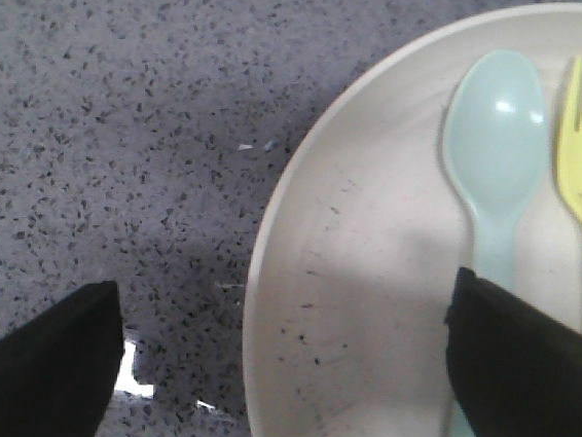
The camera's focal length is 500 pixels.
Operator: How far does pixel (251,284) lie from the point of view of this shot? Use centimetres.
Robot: Depth: 14.1cm.
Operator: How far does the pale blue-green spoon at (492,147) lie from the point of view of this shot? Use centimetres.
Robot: Depth: 16.5cm.
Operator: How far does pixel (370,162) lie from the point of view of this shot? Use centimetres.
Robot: Depth: 16.6cm.
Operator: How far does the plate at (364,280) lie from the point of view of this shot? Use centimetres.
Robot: Depth: 16.9cm.
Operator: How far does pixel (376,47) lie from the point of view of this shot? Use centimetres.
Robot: Depth: 18.0cm.
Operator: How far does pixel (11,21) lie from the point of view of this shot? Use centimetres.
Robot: Depth: 17.8cm.
